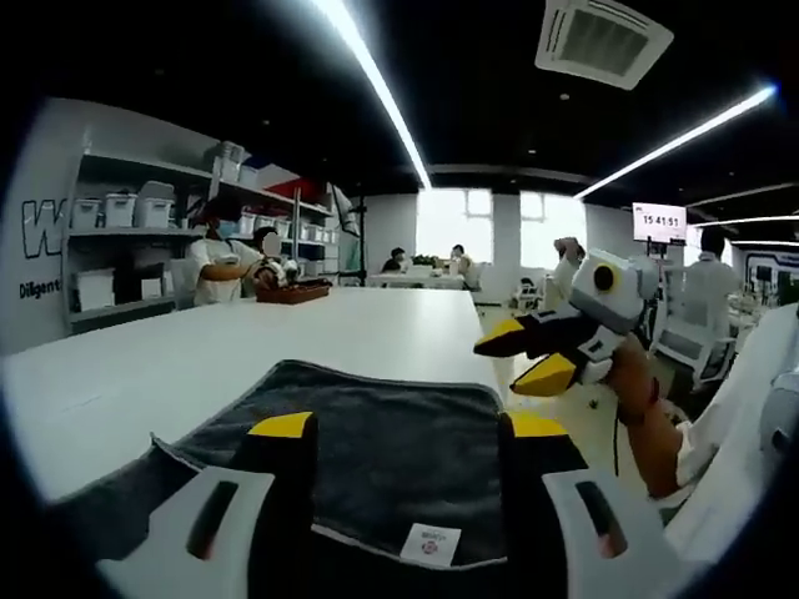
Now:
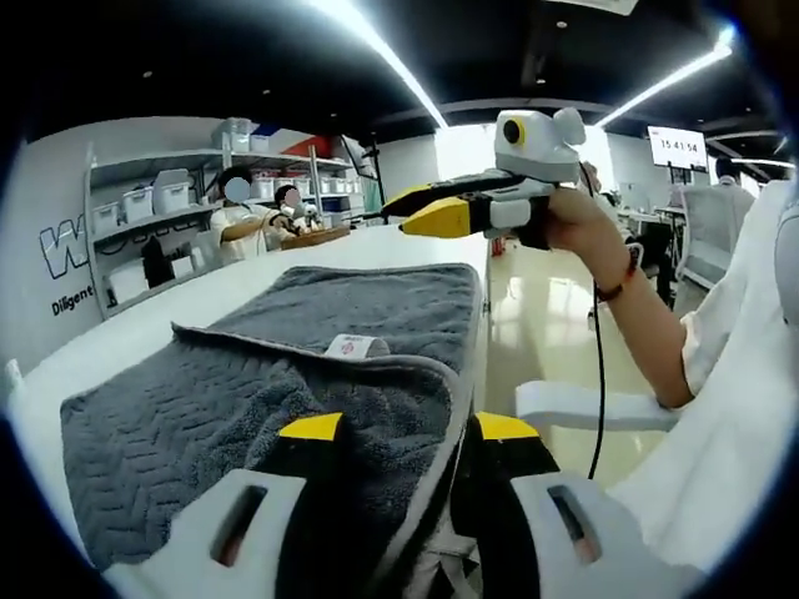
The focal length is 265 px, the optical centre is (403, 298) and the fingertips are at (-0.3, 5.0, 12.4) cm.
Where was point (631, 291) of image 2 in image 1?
[649, 415]
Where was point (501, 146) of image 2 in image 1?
[584, 285]
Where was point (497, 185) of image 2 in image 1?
[580, 332]
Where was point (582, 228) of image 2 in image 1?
[626, 367]
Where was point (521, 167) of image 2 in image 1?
[599, 314]
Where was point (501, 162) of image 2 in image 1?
[576, 300]
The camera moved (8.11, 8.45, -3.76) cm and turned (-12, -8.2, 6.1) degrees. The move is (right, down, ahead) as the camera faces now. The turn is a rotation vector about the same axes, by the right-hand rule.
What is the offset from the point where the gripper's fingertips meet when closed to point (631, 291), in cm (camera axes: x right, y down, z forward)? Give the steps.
In image 1: (649, 415)
Lens distortion: too large to triangulate
Estimated depth ≈ 20.2 cm
Right of the camera ≈ 24.0 cm
Down from the camera ≈ -0.7 cm
Offset = (right, down, depth) - fingertips = (24.0, -0.7, 20.2) - (-0.3, 5.0, 12.4) = (24.3, -5.7, 7.8) cm
Would closing now pinch that exact spot? no
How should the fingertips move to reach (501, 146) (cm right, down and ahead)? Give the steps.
In image 1: (584, 285)
Lens distortion: too large to triangulate
Estimated depth ≈ 21.3 cm
Right of the camera ≈ 9.4 cm
Down from the camera ≈ -14.7 cm
Offset = (right, down, depth) - fingertips = (9.4, -14.7, 21.3) - (-0.3, 5.0, 12.4) = (9.7, -19.7, 8.9) cm
Would closing now pinch that exact spot? no
